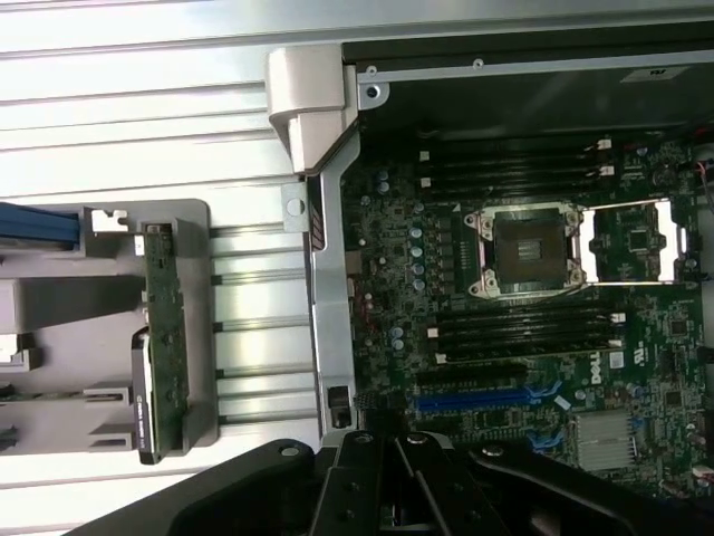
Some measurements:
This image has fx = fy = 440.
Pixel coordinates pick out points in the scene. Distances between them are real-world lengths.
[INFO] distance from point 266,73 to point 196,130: 18 cm
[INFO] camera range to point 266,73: 21 cm
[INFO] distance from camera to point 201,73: 37 cm
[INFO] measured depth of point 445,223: 35 cm
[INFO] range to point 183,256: 34 cm
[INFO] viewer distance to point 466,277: 35 cm
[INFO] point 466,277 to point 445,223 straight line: 5 cm
